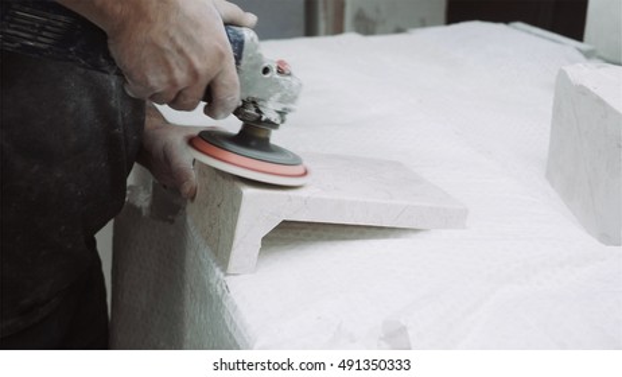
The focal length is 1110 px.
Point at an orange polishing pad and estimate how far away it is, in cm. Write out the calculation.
Location: (248, 164)
Edges: (190, 148), (306, 181)
Span in the image = sqrt((306 - 190)^2 + (181 - 148)^2) = 121 px
Actual span: about 12.4 cm
Distance = focal length * actual span / span in the image = 1110 * 12.4 / 121 = 113.8 cm
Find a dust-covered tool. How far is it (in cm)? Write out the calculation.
Location: (256, 123)
Edges: (251, 178), (256, 35)
Span in the image = sqrt((256 - 251)^2 + (178 - 35)^2) = 143 px
Actual span: about 14.9 cm
Distance = focal length * actual span / span in the image = 1110 * 14.9 / 143 = 115.7 cm
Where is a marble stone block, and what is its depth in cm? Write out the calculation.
Location: (315, 202)
Edges: (189, 216), (455, 199)
Span in the image = sqrt((455 - 189)^2 + (216 - 199)^2) = 267 px
Actual span: about 28.7 cm
Distance = focal length * actual span / span in the image = 1110 * 28.7 / 267 = 119.3 cm
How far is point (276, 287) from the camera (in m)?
1.134
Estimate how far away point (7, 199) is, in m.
1.225
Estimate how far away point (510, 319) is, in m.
1.064
